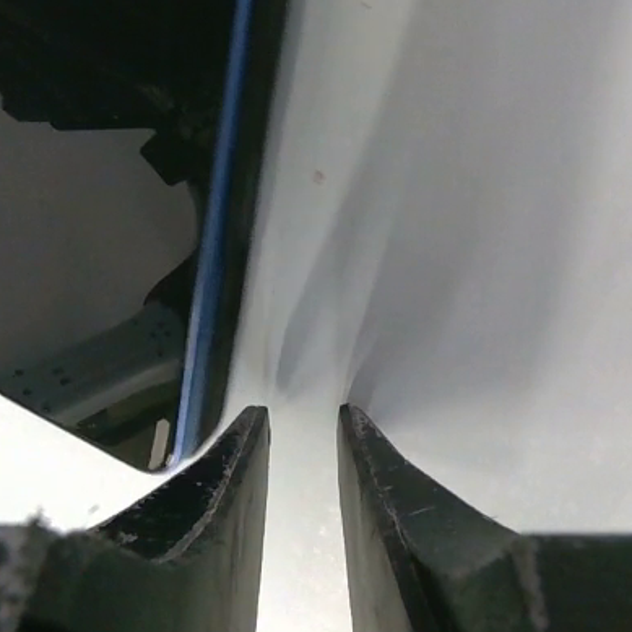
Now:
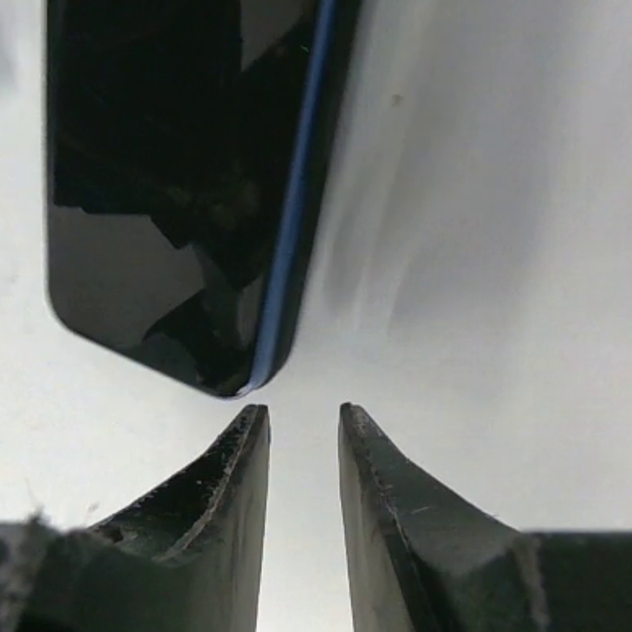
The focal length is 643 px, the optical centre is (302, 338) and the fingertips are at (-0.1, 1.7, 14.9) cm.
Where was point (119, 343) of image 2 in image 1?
[47, 411]
